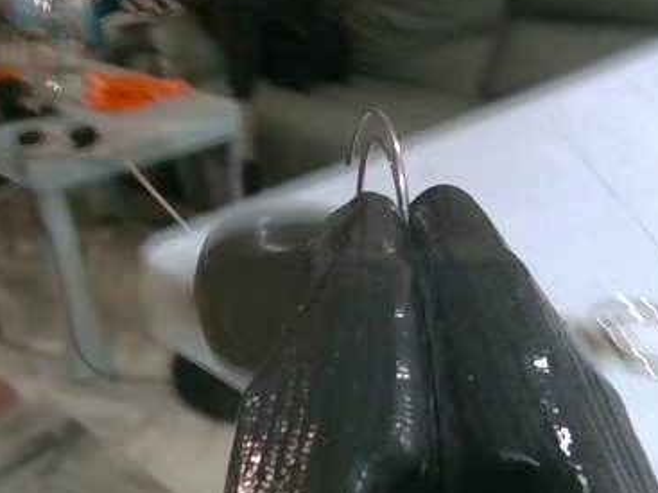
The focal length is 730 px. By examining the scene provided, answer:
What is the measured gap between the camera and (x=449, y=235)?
0.270 feet

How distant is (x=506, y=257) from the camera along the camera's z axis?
0.078 m

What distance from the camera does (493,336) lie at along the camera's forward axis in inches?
2.59

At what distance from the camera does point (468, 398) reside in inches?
2.47

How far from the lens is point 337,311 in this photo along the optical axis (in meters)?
0.067

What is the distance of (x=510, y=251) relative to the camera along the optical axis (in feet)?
0.262

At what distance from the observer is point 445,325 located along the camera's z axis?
6.9cm

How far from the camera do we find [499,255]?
78mm

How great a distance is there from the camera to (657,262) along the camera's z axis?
366 mm
